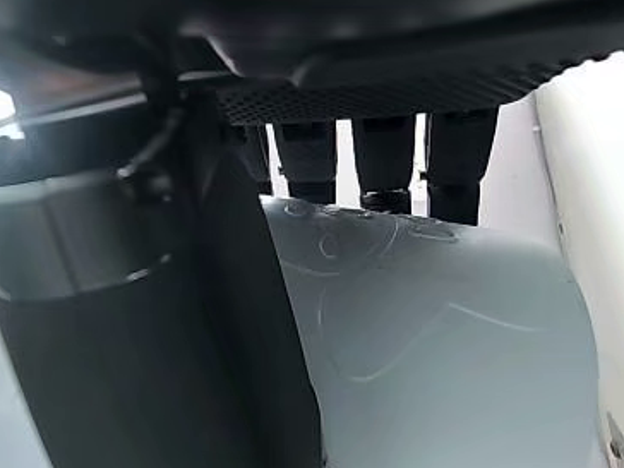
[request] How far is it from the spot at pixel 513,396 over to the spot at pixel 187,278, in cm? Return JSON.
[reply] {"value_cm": 6.7}
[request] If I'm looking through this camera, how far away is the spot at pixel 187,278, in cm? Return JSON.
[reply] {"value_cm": 5.5}
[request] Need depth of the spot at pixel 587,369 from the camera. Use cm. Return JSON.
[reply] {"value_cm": 9.7}
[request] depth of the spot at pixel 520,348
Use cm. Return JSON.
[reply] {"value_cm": 9.5}
